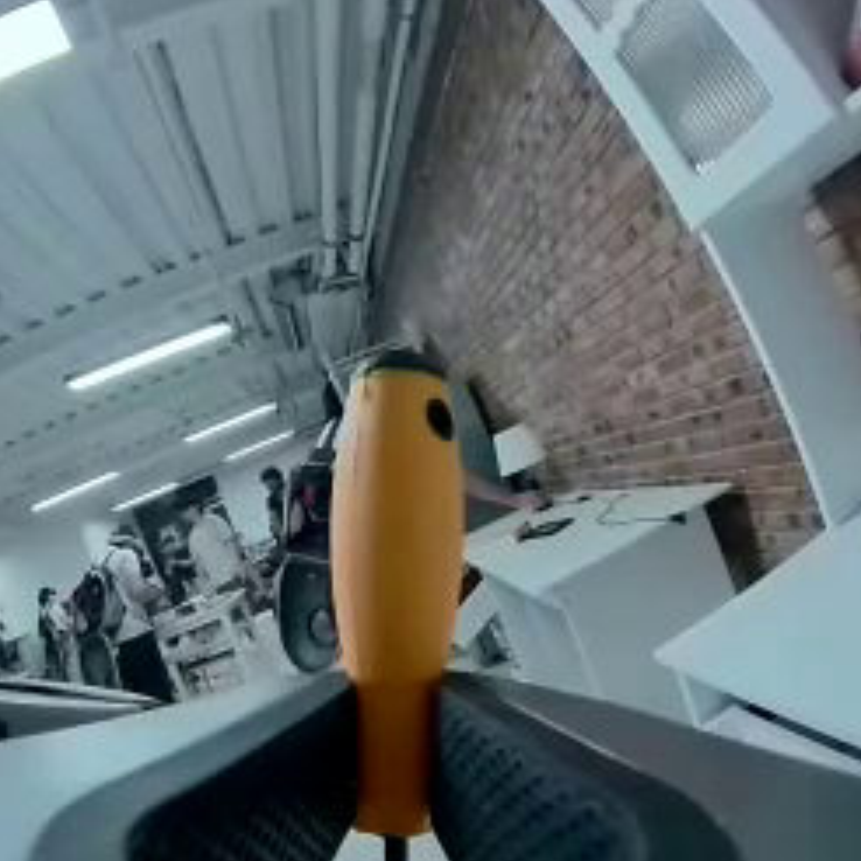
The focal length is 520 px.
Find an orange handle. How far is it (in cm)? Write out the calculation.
Pixel: (393, 519)
Edge pixels: (334, 593), (456, 593)
Span in pixels = 456 − 334 = 122 px
Physical span ≈ 2.5 cm
Depth = focal length × physical span ÷ span in pixels = 520 × 2.5 ÷ 122 = 10.7 cm
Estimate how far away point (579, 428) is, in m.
1.970
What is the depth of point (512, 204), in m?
1.773
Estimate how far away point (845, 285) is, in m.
0.761
